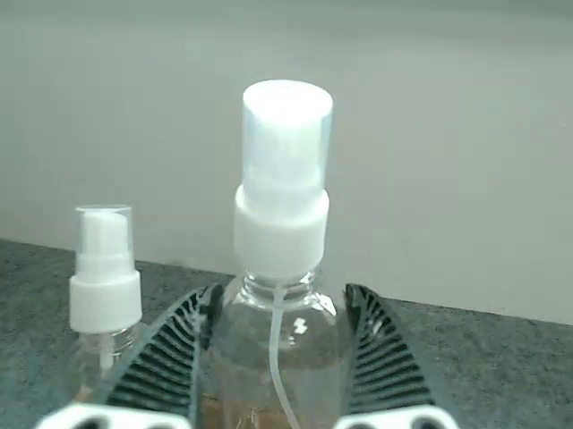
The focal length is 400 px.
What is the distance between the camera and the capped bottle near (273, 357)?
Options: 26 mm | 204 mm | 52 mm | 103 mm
103 mm
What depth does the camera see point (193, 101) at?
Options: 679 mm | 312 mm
312 mm
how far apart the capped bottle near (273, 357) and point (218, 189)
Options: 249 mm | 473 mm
249 mm
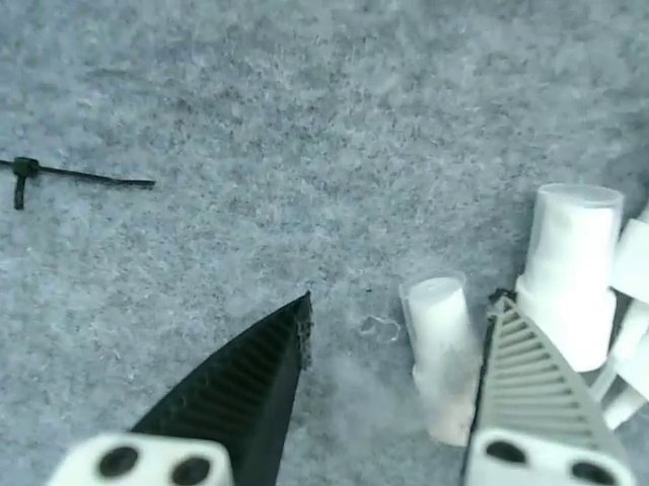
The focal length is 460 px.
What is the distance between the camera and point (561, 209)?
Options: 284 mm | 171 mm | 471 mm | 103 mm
103 mm
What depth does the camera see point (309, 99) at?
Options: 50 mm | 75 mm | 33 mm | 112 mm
112 mm
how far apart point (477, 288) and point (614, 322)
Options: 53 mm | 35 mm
35 mm
